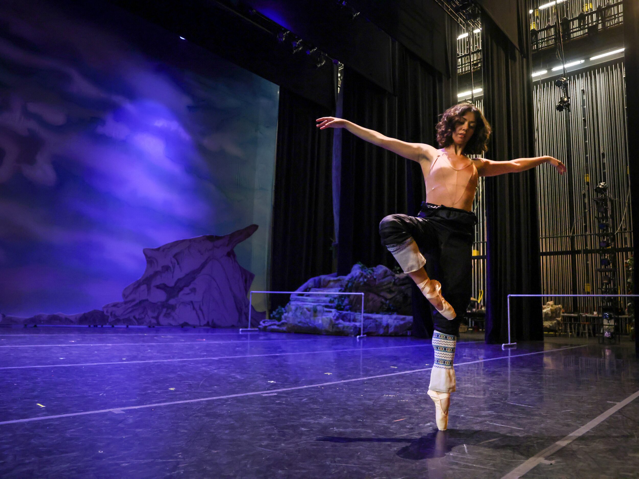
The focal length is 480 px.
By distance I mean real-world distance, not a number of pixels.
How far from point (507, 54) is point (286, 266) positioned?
6.45 m

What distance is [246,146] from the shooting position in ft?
36.6

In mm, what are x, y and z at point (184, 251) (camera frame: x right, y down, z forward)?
(-2806, 253, 9942)

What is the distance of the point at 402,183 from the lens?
36.5 ft

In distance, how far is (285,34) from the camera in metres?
9.79

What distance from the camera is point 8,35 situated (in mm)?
7974

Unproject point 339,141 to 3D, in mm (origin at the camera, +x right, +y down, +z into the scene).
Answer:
(470, -2257, 10997)

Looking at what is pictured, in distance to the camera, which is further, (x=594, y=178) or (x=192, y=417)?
(x=594, y=178)

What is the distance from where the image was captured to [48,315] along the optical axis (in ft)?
26.1

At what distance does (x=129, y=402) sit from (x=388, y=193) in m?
9.39

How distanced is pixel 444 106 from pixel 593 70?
481 cm

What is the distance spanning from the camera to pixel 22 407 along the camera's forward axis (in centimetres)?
194

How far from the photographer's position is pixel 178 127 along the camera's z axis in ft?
32.8

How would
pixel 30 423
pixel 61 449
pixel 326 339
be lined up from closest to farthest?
pixel 61 449 < pixel 30 423 < pixel 326 339

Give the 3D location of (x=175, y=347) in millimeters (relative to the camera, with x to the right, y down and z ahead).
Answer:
(-1505, 1122, 4976)

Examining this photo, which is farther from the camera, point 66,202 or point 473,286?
point 473,286

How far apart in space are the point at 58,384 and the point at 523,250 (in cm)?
671

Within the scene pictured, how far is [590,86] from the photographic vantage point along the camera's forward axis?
35.6ft

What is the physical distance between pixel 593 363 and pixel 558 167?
2699 millimetres

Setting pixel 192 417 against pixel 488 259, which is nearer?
pixel 192 417

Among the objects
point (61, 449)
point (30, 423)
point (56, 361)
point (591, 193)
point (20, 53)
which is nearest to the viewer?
point (61, 449)

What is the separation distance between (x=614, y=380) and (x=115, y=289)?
8082 mm

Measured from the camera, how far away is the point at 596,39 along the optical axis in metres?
10.3
